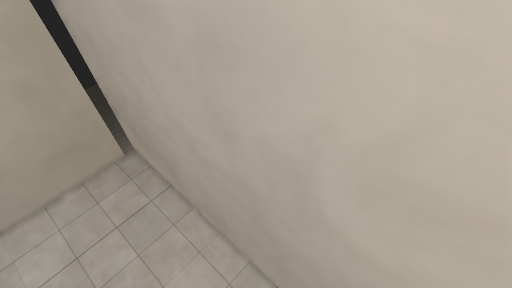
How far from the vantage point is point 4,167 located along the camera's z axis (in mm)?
1764

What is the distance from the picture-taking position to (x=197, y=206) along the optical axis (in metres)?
2.020

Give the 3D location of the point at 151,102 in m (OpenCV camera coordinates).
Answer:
(-0.516, -0.205, 1.328)

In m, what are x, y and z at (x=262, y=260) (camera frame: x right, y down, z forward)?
(0.039, 0.697, 1.609)

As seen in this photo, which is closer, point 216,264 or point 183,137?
point 183,137

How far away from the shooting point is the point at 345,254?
2.782ft

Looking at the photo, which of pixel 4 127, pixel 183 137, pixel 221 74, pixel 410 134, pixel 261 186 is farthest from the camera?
pixel 4 127

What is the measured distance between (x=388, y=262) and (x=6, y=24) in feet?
6.707

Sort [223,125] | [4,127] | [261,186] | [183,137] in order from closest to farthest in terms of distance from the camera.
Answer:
[223,125], [261,186], [183,137], [4,127]

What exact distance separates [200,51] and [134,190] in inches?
70.88

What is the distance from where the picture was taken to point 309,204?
823mm

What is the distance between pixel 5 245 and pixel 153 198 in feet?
3.407

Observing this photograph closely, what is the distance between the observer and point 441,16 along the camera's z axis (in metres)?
0.328

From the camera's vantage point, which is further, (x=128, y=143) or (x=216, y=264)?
(x=128, y=143)

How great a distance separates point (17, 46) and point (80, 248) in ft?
4.421

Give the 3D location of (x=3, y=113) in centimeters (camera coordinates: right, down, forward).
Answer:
(-151.1, -18.3, 161.0)

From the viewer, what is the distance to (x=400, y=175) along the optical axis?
0.514 metres

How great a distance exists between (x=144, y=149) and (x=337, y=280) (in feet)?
5.705

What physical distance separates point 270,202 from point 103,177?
73.28 inches

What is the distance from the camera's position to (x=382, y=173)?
0.543 m

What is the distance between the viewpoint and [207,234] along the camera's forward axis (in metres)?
1.957

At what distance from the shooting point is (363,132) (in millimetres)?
516

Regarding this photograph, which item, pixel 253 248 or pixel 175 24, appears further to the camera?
pixel 253 248
